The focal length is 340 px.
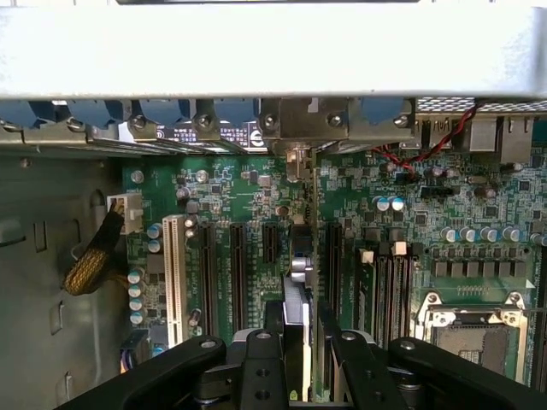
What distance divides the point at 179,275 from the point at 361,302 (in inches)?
4.71

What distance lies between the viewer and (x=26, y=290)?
0.473 ft

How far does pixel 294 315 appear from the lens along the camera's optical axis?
130mm

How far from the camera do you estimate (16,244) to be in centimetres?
13.9

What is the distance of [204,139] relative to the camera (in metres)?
0.109

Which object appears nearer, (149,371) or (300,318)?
(149,371)

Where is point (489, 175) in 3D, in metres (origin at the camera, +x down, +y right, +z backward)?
(-0.022, 0.139, -0.214)

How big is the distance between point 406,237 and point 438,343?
7.7 centimetres

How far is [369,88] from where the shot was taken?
63mm

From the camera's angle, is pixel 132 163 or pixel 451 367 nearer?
pixel 451 367

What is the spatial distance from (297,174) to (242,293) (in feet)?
0.280

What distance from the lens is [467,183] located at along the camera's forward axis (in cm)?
21.5

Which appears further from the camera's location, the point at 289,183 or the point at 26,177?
the point at 289,183

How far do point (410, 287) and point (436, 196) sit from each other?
6.1 centimetres

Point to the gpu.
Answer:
[297,289]

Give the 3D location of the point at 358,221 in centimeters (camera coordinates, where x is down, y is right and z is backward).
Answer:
(0.8, 5.6, -21.8)

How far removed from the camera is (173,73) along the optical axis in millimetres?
62

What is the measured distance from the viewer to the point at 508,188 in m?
0.215
